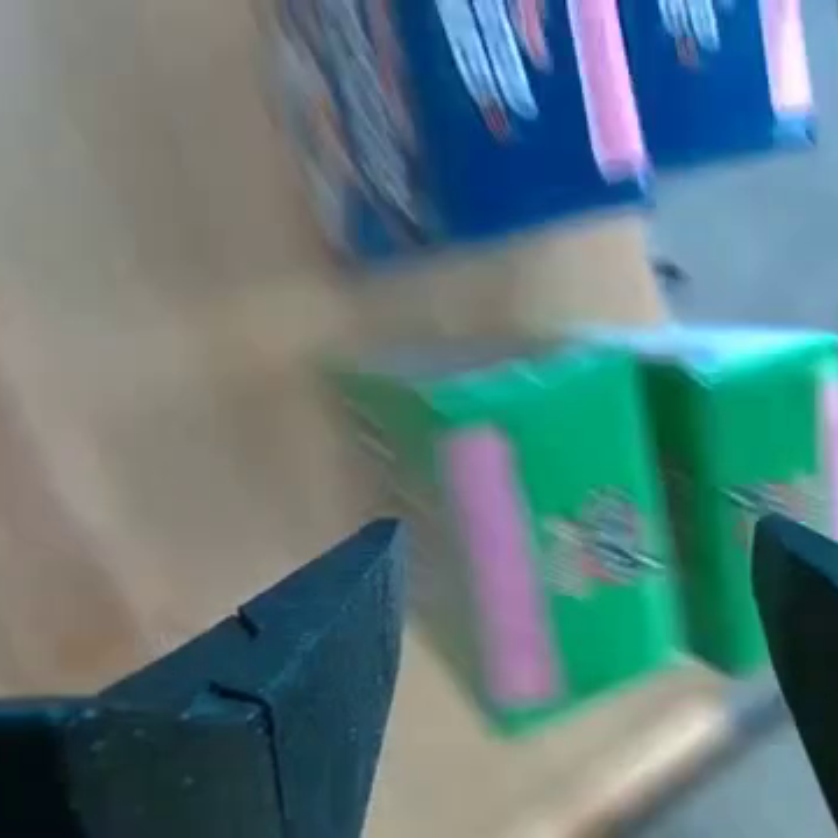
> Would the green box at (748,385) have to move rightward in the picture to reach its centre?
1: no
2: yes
1
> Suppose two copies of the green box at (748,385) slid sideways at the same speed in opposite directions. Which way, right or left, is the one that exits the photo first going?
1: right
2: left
1
